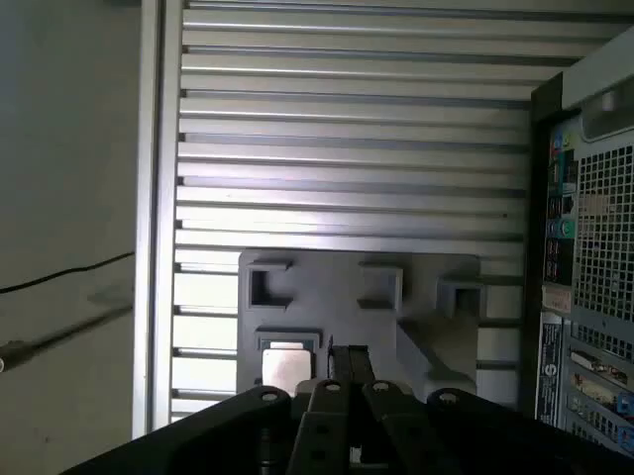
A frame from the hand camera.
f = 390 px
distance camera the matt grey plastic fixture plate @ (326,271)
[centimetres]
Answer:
about 35.3 cm
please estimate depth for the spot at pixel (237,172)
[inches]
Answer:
about 14.0 in
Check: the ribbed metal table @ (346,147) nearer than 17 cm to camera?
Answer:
no
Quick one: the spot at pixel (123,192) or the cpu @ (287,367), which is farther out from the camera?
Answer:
the spot at pixel (123,192)
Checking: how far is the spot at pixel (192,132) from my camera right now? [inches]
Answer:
about 14.0 in
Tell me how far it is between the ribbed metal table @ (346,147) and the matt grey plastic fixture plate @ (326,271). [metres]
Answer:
about 0.113 m
